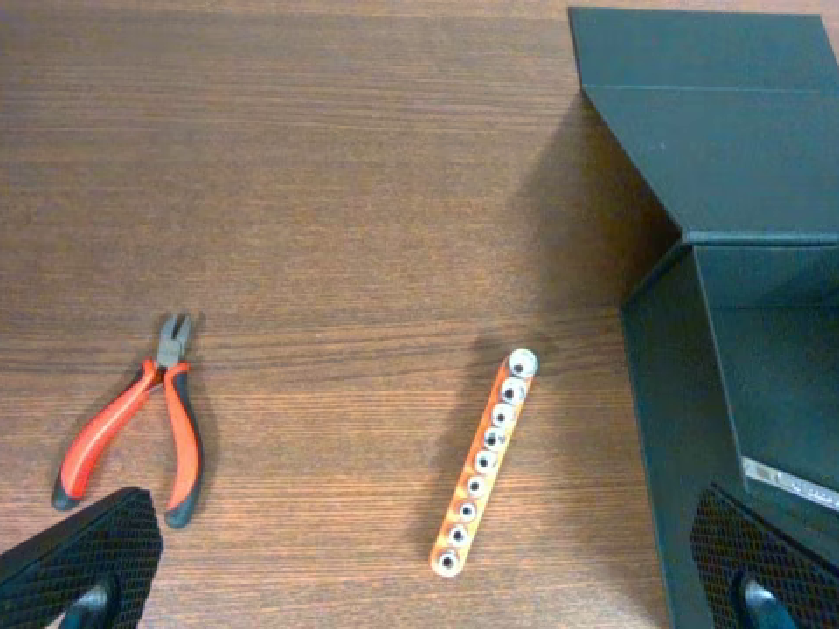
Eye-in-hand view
1. Q: lateral offset of the red-handled pliers at (161, 369) from the end effector's fingertips. Tell me briefly.
My estimate is 14.1 cm left.
2. What's the forward offset of the red-handled pliers at (161, 369) from the fingertips along the tool axis? Tell me briefly.
About 18.3 cm along the axis.
